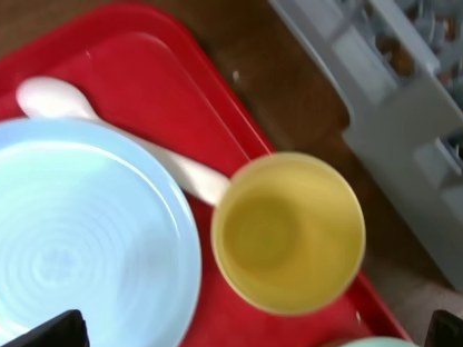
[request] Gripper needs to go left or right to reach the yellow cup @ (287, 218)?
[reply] Right.
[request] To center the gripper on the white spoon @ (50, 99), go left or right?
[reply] Left.
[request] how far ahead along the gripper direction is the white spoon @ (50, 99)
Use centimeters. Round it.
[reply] Roughly 17 centimeters.
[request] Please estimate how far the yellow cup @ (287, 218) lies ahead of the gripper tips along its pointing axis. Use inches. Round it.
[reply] Roughly 6 inches.
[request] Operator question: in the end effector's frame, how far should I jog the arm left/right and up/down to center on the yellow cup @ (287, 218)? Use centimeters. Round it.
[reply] 2 centimeters to the right and 5 centimeters down.
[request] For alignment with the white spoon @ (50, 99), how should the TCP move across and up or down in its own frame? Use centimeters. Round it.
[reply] 14 centimeters to the left and 3 centimeters up.
